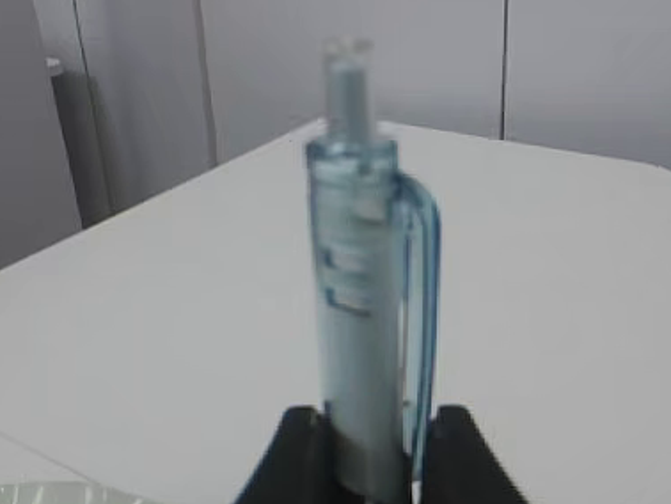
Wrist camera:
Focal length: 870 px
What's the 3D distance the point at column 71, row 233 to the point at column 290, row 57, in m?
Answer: 0.519 metres
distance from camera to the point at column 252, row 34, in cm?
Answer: 116.3 centimetres
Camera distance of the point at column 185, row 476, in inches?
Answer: 19.5 inches
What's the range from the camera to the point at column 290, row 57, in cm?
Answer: 113.8 centimetres
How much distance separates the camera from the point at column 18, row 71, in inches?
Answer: 51.0 inches
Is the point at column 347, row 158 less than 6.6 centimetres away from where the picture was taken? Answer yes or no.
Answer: no
